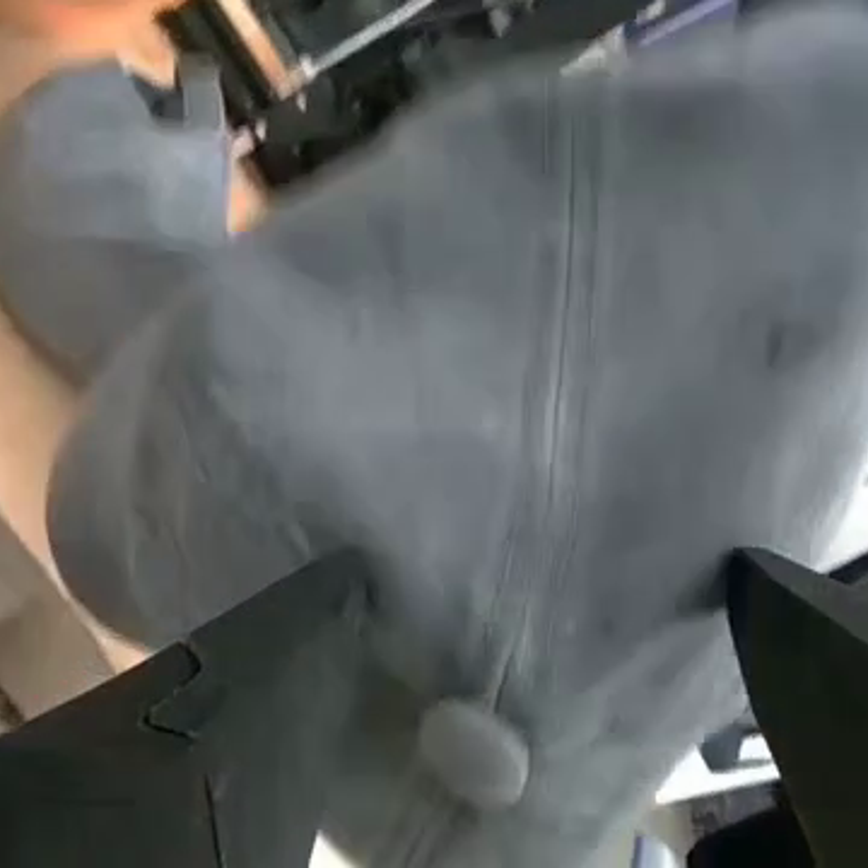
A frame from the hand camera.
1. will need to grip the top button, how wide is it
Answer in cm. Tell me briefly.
The true width of the top button is 1.7 cm.
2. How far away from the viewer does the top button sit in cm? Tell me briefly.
The z-distance from the camera to the top button is 10.7 cm.
